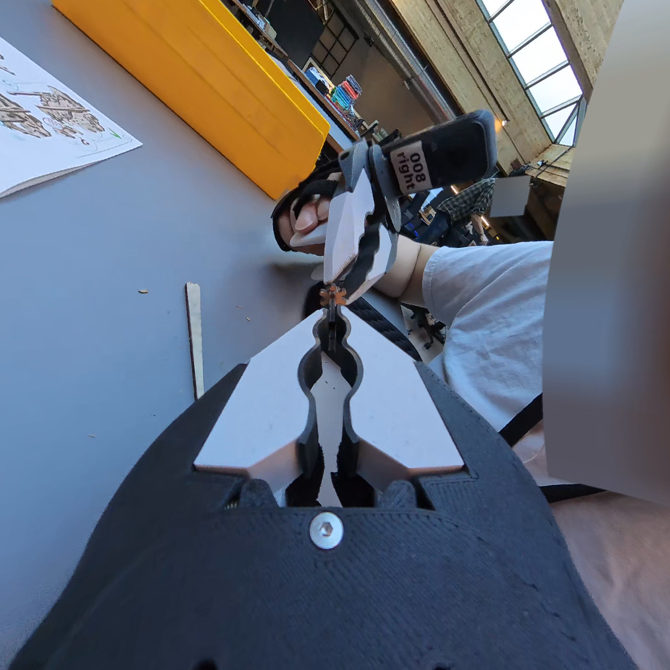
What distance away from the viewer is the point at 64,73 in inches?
8.94

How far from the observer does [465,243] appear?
283.7cm

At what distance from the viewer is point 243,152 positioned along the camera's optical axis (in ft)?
1.138

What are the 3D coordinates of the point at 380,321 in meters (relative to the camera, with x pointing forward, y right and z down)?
(0.345, 0.055, -0.017)

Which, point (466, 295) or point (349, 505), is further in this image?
point (466, 295)

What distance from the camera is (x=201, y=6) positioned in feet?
0.866

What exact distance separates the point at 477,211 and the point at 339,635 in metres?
3.191

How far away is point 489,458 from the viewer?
66 millimetres

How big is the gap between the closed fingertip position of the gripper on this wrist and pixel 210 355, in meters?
0.080

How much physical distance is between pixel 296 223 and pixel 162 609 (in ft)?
0.667

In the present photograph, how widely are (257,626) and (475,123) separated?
272 millimetres

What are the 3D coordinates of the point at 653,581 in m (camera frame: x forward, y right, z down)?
(0.174, 0.197, 0.152)

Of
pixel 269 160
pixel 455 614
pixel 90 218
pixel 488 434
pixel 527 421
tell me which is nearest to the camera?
pixel 455 614

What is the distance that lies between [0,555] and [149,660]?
84 millimetres

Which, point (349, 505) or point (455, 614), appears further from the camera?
point (349, 505)

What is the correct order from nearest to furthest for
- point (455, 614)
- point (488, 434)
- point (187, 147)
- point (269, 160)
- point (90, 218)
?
point (455, 614), point (488, 434), point (90, 218), point (187, 147), point (269, 160)

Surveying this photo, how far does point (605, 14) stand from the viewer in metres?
2.965

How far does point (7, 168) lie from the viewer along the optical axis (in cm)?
14.4

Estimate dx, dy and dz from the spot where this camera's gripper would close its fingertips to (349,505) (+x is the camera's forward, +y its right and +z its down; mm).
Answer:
(16, 9, 116)

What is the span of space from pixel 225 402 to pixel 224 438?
1.3cm

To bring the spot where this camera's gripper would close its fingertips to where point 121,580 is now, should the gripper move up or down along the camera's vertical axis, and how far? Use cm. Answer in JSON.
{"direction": "down", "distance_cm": 5.3}

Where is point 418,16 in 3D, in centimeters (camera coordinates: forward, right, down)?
(493.6, 147.4, -559.2)

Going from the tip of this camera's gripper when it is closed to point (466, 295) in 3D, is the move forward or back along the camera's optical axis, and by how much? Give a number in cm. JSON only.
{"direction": "forward", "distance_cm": 23.6}

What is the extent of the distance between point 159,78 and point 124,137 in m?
0.136

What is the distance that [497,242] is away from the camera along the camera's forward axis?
14.607ft

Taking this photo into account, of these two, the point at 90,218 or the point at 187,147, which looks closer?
the point at 90,218

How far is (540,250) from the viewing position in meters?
0.338
